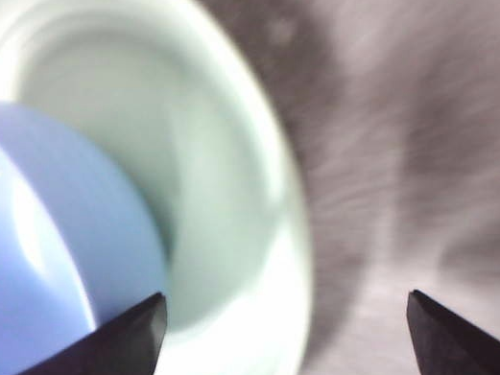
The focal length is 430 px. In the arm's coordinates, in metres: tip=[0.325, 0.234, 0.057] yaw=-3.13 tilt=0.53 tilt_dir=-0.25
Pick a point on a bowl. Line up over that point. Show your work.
Bowl: pixel (66, 258)
Going straight down, the gripper lands at: (329, 273)
Offset right in the picture ≈ -0.046 m
Offset up in the picture ≈ 0.018 m
Picture right, in the arm's axes = (cos(yaw), sin(yaw)) = (cos(-3.13), sin(-3.13)) = (-1.000, -0.012)
Picture up, in the arm's axes = (-sin(yaw), cos(yaw)) = (0.012, -1.000)
Move = offset right × picture right + offset up × picture up = -0.046 × (-1.000, -0.012) + 0.018 × (0.012, -1.000) = (0.046, -0.017) m
Target = tip + move = (0.325, 0.234) + (0.046, -0.017) = (0.371, 0.217) m
Distance to move = √(0.046² + (-0.017)²) = 0.049 m
Lined up already (within 0.02 m)? 0.049 ≥ 0.02, so no
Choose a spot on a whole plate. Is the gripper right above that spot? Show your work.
Whole plate: pixel (118, 55)
Going straight down, the gripper lands at: (329, 273)
Offset right in the picture ≈ -0.083 m
Offset up in the picture ≈ 0.072 m
Picture right, in the arm's axes = (cos(yaw), sin(yaw)) = (cos(-3.13), sin(-3.13)) = (-1.000, -0.012)
Picture up, in the arm's axes = (-sin(yaw), cos(yaw)) = (0.012, -1.000)
Move = offset right × picture right + offset up × picture up = -0.083 × (-1.000, -0.012) + 0.072 × (0.012, -1.000) = (0.084, -0.071) m
Target = tip + move = (0.325, 0.234) + (0.084, -0.071) = (0.409, 0.163) m
Distance to move = √(0.084² + (-0.071)²) = 0.110 m
Lined up (within 0.02 m)? 0.110 ≥ 0.02, so no
